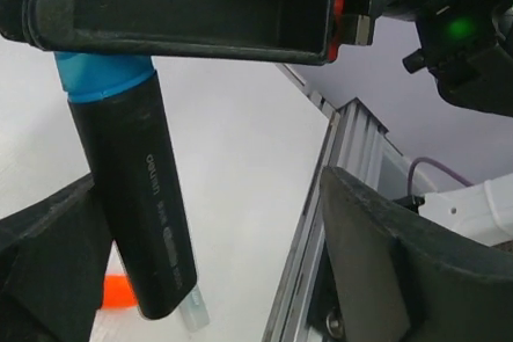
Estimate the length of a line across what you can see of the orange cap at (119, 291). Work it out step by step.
Real size ≈ 2.7 cm
Edge pixels: (119, 275), (119, 308)
Size in the image = 308 - 275 = 33 px
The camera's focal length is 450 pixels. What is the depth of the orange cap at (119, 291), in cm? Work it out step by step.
Distance = focal length · real size / size in the image = 450 · 2.7 / 33 = 36.8 cm
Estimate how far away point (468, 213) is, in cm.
44.5
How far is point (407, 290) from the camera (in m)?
0.070
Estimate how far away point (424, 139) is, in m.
0.794
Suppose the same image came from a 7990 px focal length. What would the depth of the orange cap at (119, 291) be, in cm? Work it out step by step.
Distance = focal length · real size / size in the image = 7990 · 2.7 / 33 = 653.7 cm
